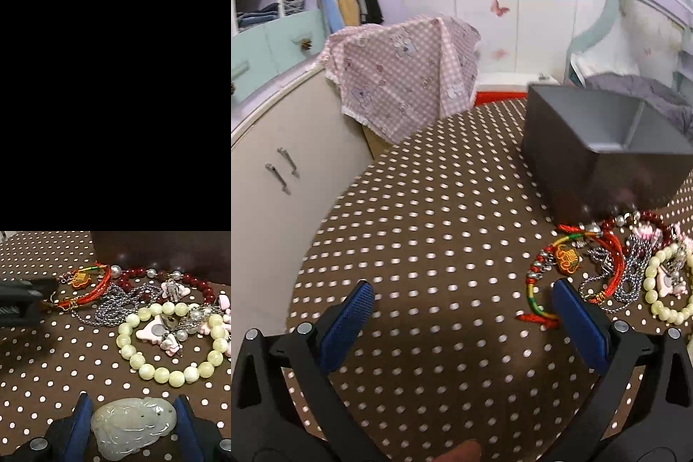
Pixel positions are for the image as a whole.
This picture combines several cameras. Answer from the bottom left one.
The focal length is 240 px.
Question: Let me know the length of the pale green jade pendant located at (133, 426). Use inches. Digits only.
Answer: 1.6

